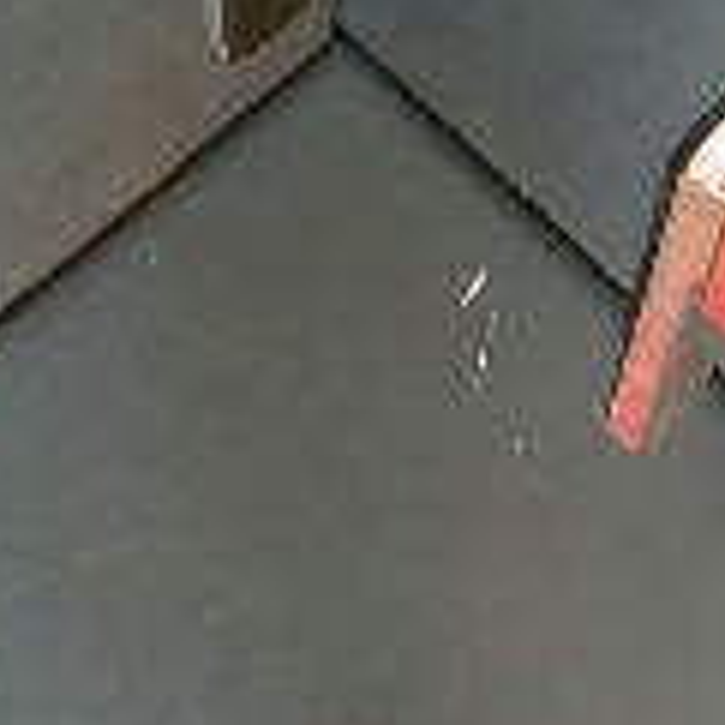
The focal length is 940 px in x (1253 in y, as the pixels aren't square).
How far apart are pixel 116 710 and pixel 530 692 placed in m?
0.13

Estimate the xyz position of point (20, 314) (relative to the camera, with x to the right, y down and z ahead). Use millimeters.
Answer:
(-135, -14, 372)

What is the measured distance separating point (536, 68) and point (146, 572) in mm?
216

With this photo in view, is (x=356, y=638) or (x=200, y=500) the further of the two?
(x=200, y=500)

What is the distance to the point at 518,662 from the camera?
0.30m

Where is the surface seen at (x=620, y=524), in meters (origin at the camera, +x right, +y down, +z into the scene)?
(0.090, 0.043, 0.326)

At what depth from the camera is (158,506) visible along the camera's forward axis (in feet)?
1.09

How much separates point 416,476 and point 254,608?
0.07m

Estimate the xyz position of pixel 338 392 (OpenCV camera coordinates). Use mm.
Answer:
(-9, 9, 353)

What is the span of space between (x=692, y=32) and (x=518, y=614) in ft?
0.58

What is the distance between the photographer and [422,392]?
35.3cm

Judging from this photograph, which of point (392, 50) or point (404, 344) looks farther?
point (392, 50)

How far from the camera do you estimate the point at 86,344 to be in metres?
0.36

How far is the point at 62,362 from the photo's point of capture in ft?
1.19

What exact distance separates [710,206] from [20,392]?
0.29m

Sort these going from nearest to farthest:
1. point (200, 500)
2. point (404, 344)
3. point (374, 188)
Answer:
point (200, 500), point (404, 344), point (374, 188)

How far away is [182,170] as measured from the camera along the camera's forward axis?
0.41 metres

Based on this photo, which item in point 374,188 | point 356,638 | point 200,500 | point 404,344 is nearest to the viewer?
point 356,638

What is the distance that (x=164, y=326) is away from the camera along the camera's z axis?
1.210 feet

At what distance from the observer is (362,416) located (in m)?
0.35

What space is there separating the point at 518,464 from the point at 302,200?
0.421 feet

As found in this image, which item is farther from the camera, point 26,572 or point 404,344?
point 404,344

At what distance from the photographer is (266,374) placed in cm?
35.8
